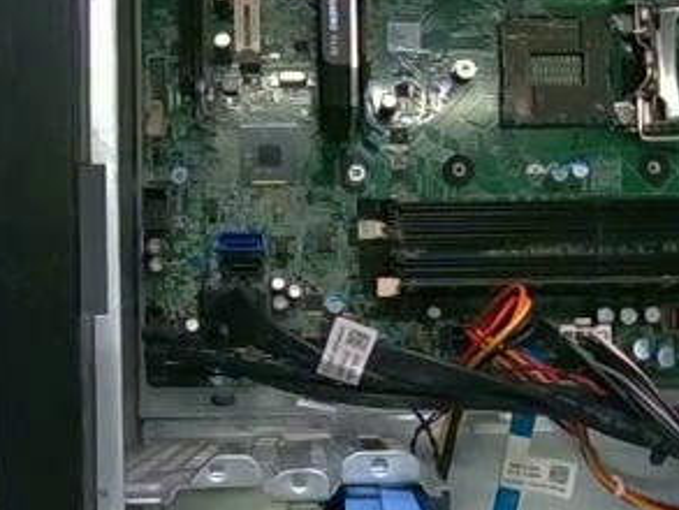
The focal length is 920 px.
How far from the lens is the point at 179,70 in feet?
1.171

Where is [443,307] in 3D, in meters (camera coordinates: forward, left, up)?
(0.347, -0.039, -0.020)

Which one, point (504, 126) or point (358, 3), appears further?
point (504, 126)

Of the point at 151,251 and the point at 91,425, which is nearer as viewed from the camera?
the point at 91,425

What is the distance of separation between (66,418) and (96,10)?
8.8cm

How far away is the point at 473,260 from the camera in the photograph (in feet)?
1.131

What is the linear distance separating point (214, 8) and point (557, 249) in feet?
0.520

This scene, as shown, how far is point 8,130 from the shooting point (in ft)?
0.632

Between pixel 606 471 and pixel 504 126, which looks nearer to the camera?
pixel 606 471

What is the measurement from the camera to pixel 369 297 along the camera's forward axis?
1.150 ft

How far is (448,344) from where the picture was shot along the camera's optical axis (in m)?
0.344

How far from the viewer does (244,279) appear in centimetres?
34.8

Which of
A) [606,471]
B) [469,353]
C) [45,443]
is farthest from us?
[606,471]

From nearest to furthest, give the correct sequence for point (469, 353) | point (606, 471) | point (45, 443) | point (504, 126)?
point (45, 443), point (469, 353), point (606, 471), point (504, 126)

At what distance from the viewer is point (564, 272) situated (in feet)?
1.134

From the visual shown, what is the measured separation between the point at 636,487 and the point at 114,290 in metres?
0.246

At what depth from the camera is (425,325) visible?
13.71 inches

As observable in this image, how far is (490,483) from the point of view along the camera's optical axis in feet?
1.172

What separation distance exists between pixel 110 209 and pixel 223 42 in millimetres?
169

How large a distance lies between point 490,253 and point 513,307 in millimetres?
59

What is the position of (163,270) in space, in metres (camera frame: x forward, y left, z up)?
(0.348, 0.067, -0.006)

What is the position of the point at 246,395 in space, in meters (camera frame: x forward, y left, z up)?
(0.353, 0.036, -0.055)

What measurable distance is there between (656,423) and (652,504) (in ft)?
0.228
